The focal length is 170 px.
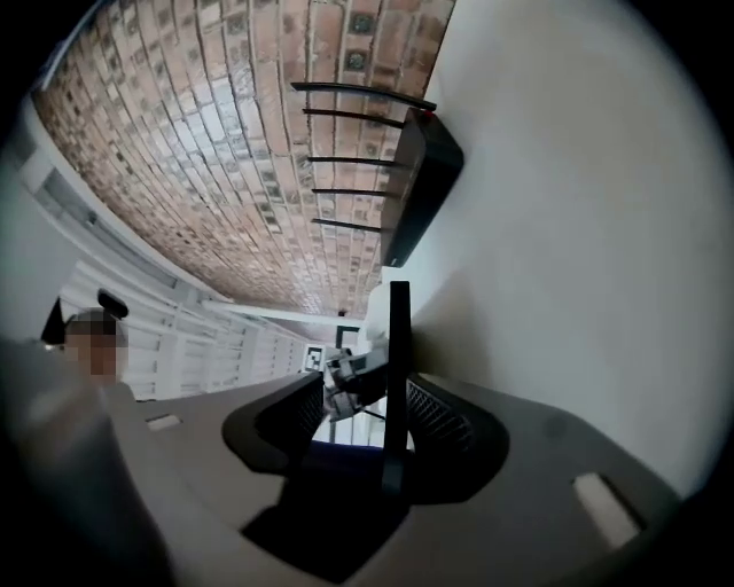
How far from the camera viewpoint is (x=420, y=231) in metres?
0.243

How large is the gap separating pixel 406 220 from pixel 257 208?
0.621 metres

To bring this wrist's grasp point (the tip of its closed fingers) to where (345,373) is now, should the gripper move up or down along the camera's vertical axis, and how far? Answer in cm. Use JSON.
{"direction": "down", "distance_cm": 9.7}

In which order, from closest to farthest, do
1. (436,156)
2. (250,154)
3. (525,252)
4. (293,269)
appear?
(525,252), (436,156), (250,154), (293,269)

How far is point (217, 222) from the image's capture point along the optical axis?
628mm

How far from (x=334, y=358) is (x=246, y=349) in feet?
12.446

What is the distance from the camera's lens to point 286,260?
94.0 cm

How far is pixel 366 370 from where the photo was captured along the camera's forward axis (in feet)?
0.925

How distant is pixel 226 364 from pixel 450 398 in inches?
148.98

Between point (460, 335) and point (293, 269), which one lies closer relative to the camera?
point (460, 335)

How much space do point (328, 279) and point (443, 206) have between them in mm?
1010

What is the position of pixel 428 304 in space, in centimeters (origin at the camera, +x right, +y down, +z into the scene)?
(8.1, 1.8, 22.2)

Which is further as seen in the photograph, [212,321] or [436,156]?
[212,321]

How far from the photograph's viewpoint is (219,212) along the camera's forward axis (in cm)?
57.0

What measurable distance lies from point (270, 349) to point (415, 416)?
4.754m

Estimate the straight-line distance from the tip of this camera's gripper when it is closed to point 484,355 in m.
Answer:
0.095

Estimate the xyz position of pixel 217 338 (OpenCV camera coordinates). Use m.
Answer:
(-2.194, 0.713, 2.052)

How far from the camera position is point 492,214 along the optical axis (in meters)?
0.112

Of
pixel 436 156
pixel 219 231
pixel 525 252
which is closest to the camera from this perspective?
pixel 525 252

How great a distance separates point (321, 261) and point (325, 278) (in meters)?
0.218

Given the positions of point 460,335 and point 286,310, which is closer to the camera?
point 460,335

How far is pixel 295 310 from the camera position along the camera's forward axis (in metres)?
2.068

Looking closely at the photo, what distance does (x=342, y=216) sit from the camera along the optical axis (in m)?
0.605

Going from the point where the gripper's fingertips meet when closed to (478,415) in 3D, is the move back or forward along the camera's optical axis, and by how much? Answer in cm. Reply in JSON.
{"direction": "back", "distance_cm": 6.2}

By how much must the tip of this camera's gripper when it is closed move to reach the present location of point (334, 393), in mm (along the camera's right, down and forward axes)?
(-52, 137, 183)

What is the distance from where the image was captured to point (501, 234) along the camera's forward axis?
0.340 feet

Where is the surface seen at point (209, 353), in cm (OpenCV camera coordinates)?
(-237.8, 95.9, 201.7)
